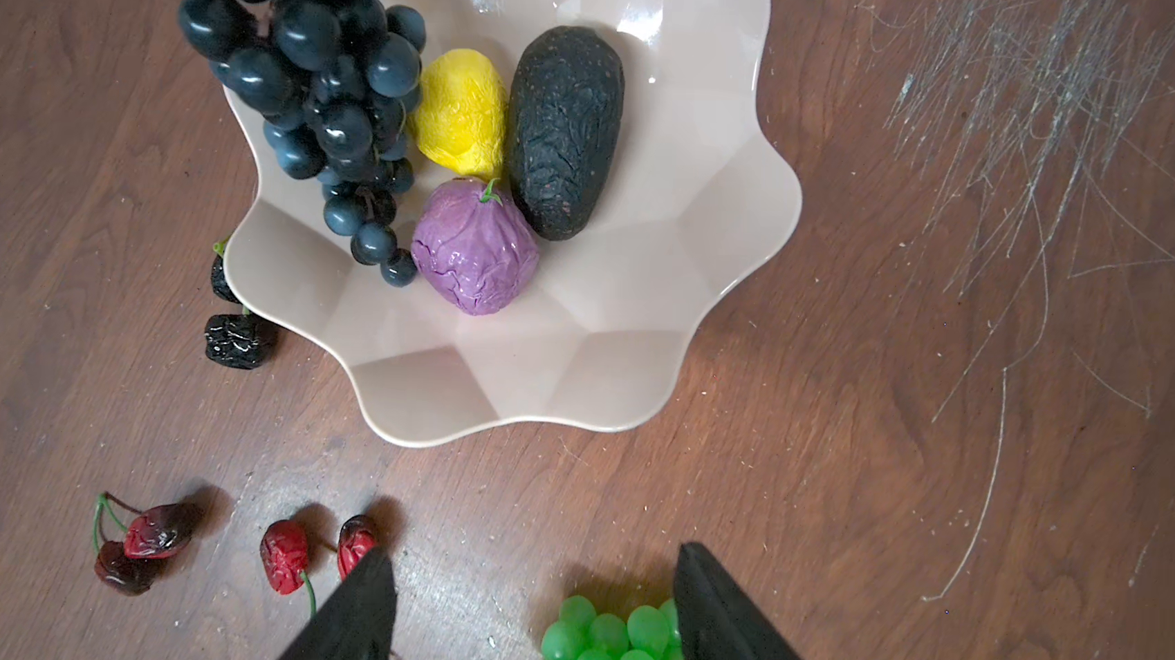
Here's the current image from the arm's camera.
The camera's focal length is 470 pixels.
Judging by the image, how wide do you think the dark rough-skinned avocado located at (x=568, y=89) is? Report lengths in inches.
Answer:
2 in
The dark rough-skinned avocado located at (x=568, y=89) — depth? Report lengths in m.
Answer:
0.20 m
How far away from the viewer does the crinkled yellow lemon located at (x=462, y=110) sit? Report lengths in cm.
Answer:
21 cm
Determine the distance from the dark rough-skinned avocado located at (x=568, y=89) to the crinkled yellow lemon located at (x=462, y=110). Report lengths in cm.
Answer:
5 cm
